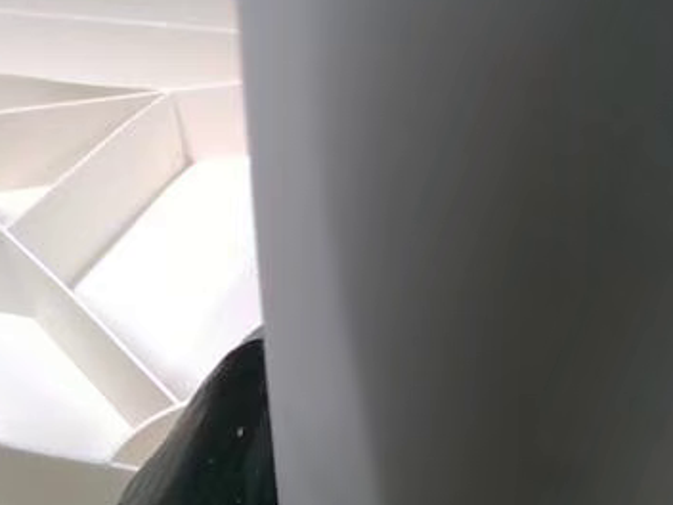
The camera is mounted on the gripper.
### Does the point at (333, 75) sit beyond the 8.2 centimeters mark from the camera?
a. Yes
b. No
b. No

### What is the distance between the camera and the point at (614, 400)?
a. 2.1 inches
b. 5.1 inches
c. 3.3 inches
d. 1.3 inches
a. 2.1 inches

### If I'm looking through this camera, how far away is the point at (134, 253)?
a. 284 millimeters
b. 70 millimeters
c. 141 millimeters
a. 284 millimeters

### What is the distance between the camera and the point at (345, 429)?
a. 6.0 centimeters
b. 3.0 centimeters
a. 6.0 centimeters

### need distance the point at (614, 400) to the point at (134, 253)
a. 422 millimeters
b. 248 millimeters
b. 248 millimeters

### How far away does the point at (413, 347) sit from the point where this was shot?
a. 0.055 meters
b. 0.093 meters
a. 0.055 meters

